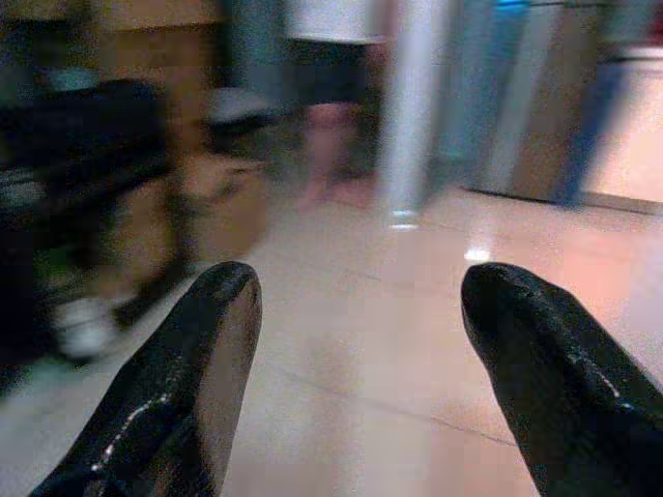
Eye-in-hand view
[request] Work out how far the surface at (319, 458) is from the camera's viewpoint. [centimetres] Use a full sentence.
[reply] The surface at (319, 458) appears at a camera distance of 91.3 centimetres.
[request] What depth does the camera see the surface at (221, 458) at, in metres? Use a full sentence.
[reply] From the lens, the surface at (221, 458) is about 0.073 metres away.
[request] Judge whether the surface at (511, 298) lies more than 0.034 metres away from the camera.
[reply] Yes
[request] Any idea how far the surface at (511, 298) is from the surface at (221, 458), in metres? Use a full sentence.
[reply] A straight line from the surface at (511, 298) to the surface at (221, 458) would be 0.060 metres long.
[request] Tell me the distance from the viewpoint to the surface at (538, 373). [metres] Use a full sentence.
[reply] Looking through the camera, the surface at (538, 373) is about 0.070 metres away.
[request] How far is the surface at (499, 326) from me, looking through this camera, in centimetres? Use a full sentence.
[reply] Along the camera's viewing axis, the surface at (499, 326) is 8.2 centimetres out.
